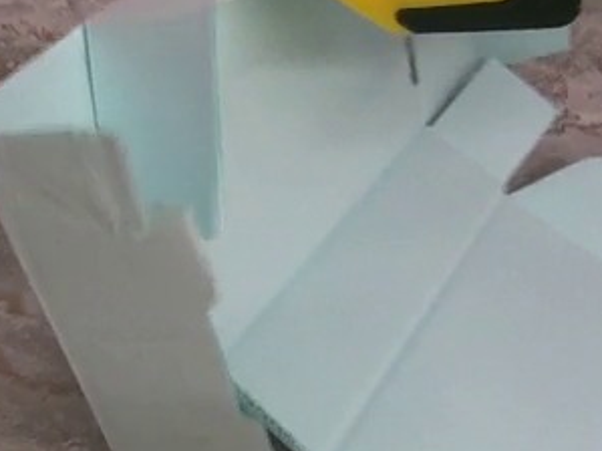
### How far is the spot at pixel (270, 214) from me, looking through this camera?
approx. 24.3 cm

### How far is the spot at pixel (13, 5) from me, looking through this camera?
approx. 28.6 cm

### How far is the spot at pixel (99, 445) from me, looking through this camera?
approx. 19.9 cm

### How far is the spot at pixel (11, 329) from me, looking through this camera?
approx. 20.9 cm

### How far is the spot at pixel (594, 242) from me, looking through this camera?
approx. 30.4 cm

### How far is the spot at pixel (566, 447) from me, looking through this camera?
approx. 24.6 cm

